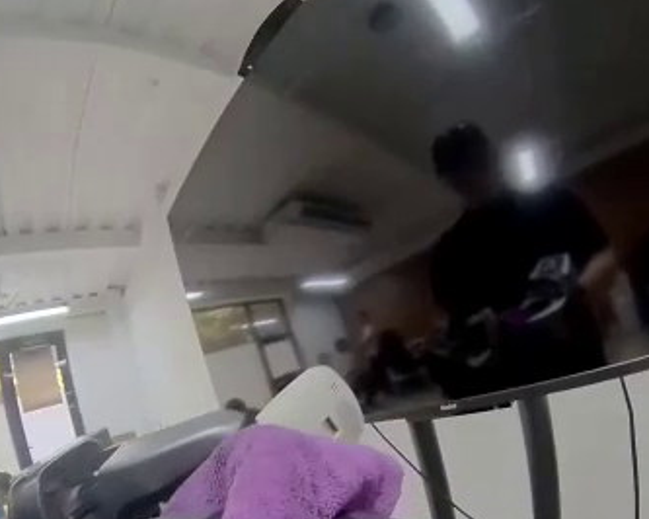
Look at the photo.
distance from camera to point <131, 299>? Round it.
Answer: 298 cm from the camera.
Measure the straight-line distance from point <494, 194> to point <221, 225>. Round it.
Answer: approx 54 cm
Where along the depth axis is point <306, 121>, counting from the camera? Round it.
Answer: 50 cm.
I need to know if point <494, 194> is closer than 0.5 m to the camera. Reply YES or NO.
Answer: YES
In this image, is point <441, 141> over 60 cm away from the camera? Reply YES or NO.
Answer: NO
